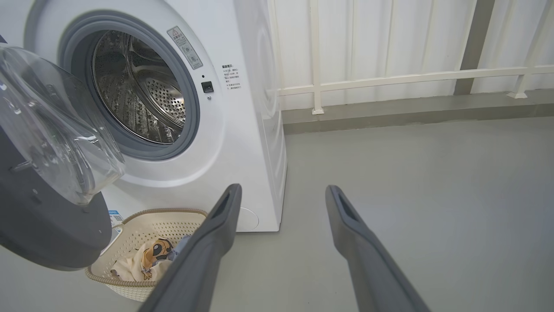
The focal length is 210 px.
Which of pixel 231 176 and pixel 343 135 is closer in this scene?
pixel 231 176

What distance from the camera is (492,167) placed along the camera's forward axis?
780 millimetres

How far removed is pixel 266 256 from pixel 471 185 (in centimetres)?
72.4

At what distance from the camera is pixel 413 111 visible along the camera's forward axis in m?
1.153

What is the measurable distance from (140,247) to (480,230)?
97.2 cm

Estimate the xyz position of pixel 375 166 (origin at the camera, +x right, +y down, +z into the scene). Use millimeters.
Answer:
(409, 46, 900)

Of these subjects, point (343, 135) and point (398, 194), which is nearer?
point (398, 194)

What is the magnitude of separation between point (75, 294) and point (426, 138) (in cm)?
146.1

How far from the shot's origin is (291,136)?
1.268 m

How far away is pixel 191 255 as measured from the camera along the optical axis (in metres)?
0.068

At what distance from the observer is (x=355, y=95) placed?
133.1 centimetres

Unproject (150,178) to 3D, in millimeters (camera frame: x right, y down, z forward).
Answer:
(-358, 65, 599)

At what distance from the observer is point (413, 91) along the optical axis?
1.273m

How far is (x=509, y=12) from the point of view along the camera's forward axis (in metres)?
0.918

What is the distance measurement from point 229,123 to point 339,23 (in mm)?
985

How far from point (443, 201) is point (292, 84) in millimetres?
942

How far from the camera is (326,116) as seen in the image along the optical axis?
1262mm

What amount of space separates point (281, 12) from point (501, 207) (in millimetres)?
1214

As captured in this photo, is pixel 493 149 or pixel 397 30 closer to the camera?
pixel 493 149

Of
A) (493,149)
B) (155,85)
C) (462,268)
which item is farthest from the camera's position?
(493,149)

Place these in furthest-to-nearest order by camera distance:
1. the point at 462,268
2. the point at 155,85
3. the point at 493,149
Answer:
the point at 493,149
the point at 155,85
the point at 462,268

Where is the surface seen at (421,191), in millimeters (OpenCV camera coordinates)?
(496, 124, 731)

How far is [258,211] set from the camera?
0.602 m
